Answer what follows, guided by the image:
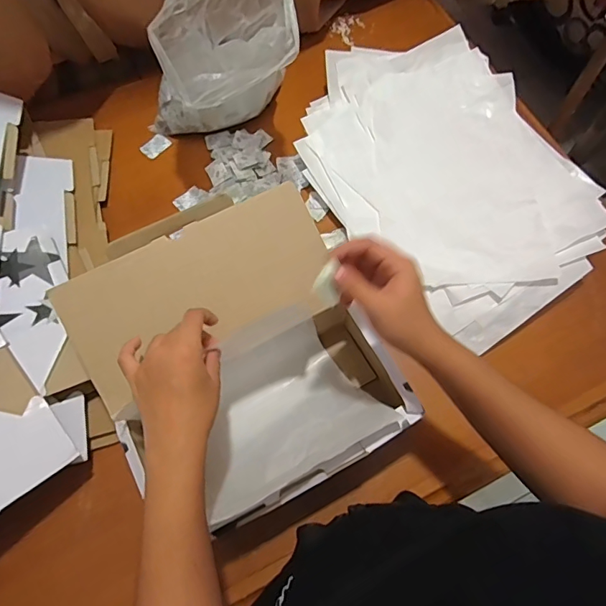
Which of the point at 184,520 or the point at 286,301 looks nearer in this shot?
the point at 184,520

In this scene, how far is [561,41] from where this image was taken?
5.158ft

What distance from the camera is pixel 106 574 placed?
1.709 ft

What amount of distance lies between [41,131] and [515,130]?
69.8cm

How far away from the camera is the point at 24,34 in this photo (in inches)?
24.19

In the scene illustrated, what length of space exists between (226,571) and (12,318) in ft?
1.211

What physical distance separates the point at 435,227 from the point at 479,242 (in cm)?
5.9

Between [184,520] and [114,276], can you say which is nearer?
[184,520]

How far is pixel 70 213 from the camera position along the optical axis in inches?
24.37

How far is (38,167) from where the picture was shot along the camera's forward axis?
0.627 m

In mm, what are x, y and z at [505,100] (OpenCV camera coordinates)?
(301, -302, 676)

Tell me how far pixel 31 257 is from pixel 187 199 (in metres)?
0.218

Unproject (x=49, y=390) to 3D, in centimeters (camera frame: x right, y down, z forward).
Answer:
(-27.9, 9.7, 49.9)

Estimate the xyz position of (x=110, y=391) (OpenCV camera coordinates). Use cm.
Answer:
(-19.7, 9.1, 46.6)

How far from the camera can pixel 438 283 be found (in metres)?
0.591

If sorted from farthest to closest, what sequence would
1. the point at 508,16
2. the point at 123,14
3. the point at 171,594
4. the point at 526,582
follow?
the point at 508,16
the point at 123,14
the point at 526,582
the point at 171,594

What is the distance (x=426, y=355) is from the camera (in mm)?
386

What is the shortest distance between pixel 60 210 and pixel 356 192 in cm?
40.4

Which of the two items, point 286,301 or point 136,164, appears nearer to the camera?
point 286,301

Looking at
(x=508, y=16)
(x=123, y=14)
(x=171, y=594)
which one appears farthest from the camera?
(x=508, y=16)

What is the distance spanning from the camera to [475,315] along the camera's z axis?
1.869 feet

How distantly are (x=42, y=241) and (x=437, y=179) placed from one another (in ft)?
1.711

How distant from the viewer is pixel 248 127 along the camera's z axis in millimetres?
696
